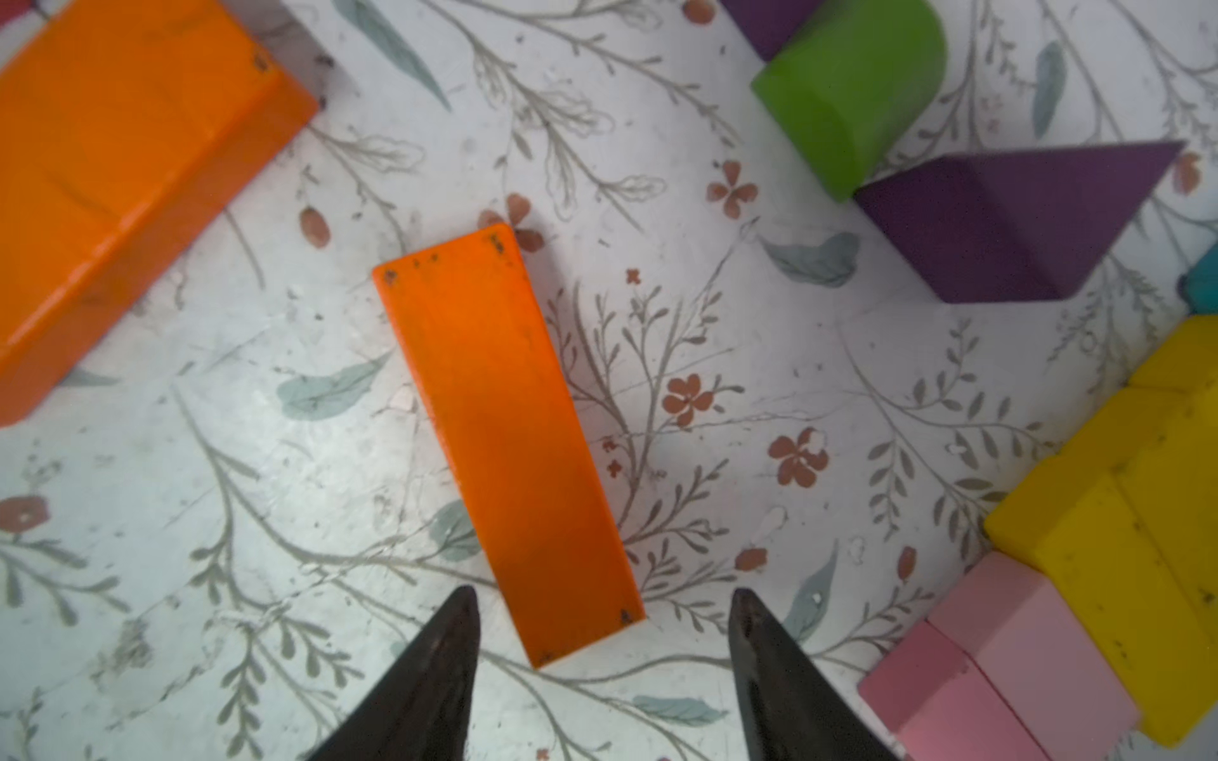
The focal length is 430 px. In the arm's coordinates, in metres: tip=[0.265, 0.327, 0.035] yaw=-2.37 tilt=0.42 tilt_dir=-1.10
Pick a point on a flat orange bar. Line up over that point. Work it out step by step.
Flat orange bar: pixel (509, 441)
Going straight down, the gripper lands at: (605, 608)
Gap right in the image ≈ -0.022 m
Gap up in the image ≈ 0.038 m
Image right, in the arm's axes = (cos(yaw), sin(yaw)) = (cos(-2.37), sin(-2.37)) = (-0.717, -0.697)
Image up, in the arm's axes = (-sin(yaw), cos(yaw)) = (0.697, -0.717)
Move = gap right · image right + gap up · image up = -0.022 · (-0.717, -0.697) + 0.038 · (0.697, -0.717) = (0.042, -0.012) m
New position = tip + move = (0.265, 0.327) + (0.042, -0.012) = (0.307, 0.315) m
Distance to move = √(0.042² + (-0.012)²) = 0.044 m
Lined up to begin with (within 0.02 m)? 0.044 ≥ 0.02, so no
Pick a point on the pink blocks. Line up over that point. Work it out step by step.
Pink blocks: pixel (996, 675)
Going straight down, the gripper lands at: (605, 608)
Gap right in the image ≈ 0.108 m
Gap up in the image ≈ -0.027 m
Image right, in the arm's axes = (cos(yaw), sin(yaw)) = (cos(-2.37), sin(-2.37)) = (-0.717, -0.697)
Image up, in the arm's axes = (-sin(yaw), cos(yaw)) = (0.697, -0.717)
Move = gap right · image right + gap up · image up = 0.108 · (-0.717, -0.697) + (-0.027) · (0.697, -0.717) = (-0.096, -0.056) m
New position = tip + move = (0.265, 0.327) + (-0.096, -0.056) = (0.169, 0.271) m
Distance to move = √((-0.096)² + (-0.056)²) = 0.111 m
Lined up to begin with (within 0.02 m)? 0.111 ≥ 0.02, so no
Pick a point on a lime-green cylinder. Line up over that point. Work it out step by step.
Lime-green cylinder: pixel (851, 86)
Going straight down, the gripper lands at: (605, 608)
Gap right in the image ≈ 0.050 m
Gap up in the image ≈ 0.107 m
Image right, in the arm's axes = (cos(yaw), sin(yaw)) = (cos(-2.37), sin(-2.37)) = (-0.717, -0.697)
Image up, in the arm's axes = (-sin(yaw), cos(yaw)) = (0.697, -0.717)
Move = gap right · image right + gap up · image up = 0.050 · (-0.717, -0.697) + 0.107 · (0.697, -0.717) = (0.039, -0.112) m
New position = tip + move = (0.265, 0.327) + (0.039, -0.112) = (0.304, 0.215) m
Distance to move = √(0.039² + (-0.112)²) = 0.119 m
Lined up to begin with (within 0.02 m)? 0.119 ≥ 0.02, so no
